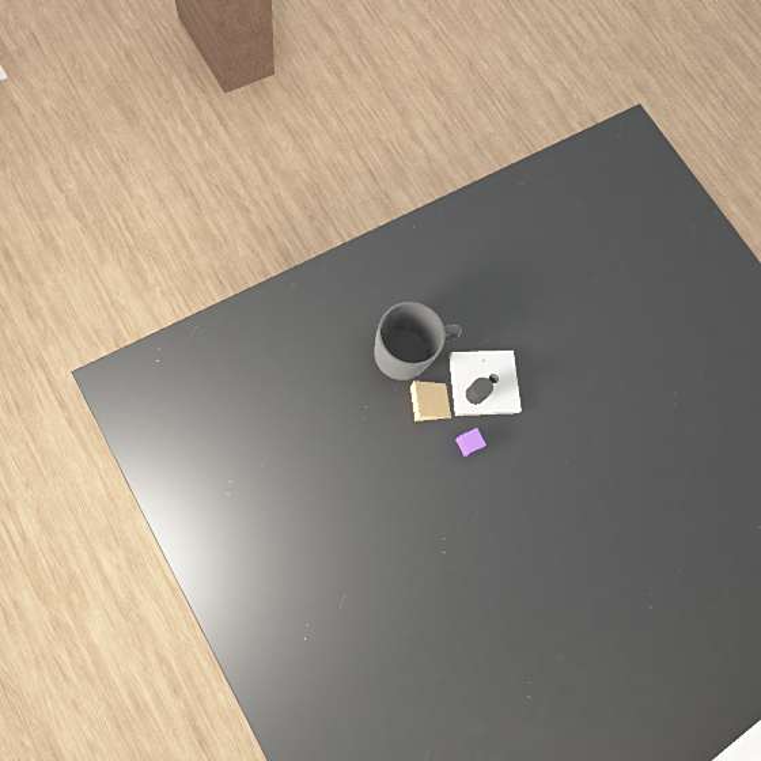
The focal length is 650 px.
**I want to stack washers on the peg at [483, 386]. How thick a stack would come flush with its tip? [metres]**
roughly 0.04 meters

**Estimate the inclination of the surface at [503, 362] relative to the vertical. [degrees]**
roughly 90°

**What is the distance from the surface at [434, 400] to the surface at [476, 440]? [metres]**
roughly 0.08 meters

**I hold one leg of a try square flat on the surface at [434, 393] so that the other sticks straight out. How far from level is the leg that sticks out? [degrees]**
roughly 60°

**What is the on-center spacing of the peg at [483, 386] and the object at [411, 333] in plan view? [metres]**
roughly 0.12 meters

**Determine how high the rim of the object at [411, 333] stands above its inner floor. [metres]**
roughly 0.08 meters

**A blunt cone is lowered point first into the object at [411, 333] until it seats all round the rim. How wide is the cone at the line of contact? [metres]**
roughly 0.09 meters

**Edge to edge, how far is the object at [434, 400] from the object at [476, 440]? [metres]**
roughly 0.03 meters

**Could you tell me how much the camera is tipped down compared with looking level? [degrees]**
roughly 72°

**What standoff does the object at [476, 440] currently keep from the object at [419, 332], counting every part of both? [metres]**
roughly 0.11 meters

